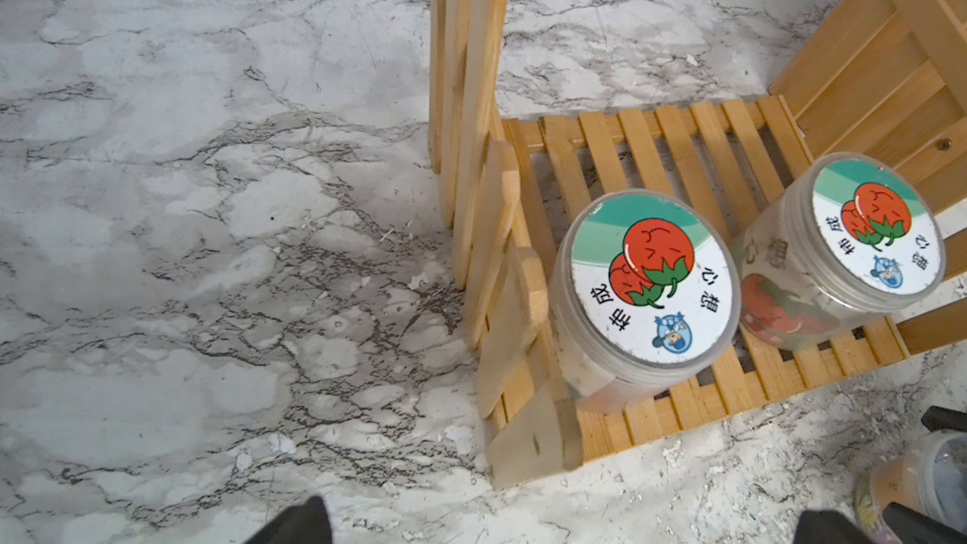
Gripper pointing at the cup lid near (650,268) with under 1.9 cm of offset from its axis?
no

